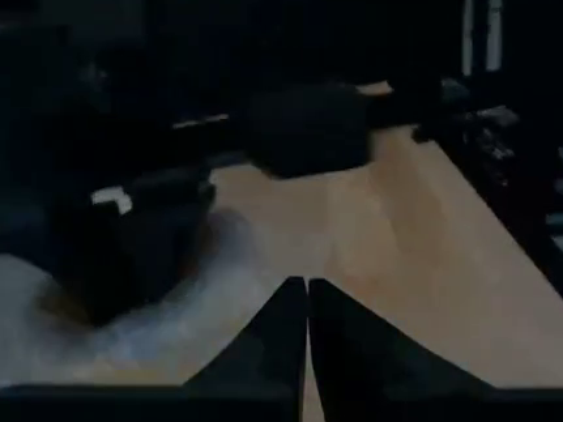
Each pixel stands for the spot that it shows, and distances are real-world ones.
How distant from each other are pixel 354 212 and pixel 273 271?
0.09 metres

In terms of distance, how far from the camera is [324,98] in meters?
0.13

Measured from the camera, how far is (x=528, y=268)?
268mm

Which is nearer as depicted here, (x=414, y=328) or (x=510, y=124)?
(x=414, y=328)

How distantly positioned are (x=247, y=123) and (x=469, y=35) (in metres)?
0.47

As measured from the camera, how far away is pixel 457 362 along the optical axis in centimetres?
22.0

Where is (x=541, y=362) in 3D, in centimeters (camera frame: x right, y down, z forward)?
(12.9, 7.5, 21.2)

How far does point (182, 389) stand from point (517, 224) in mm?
324

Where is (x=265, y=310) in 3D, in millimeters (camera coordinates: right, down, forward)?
(-3, 20, 83)

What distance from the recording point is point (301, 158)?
0.13 meters

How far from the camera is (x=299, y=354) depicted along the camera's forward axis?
6.7cm

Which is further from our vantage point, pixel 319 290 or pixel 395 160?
pixel 395 160

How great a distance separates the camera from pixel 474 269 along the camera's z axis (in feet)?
0.91

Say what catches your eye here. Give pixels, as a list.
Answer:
- wrap (39, 336)

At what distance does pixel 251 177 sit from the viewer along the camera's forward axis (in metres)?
0.46

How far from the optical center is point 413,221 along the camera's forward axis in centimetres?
33.5

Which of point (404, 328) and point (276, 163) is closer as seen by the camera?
point (276, 163)

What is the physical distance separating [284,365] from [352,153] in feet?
0.26
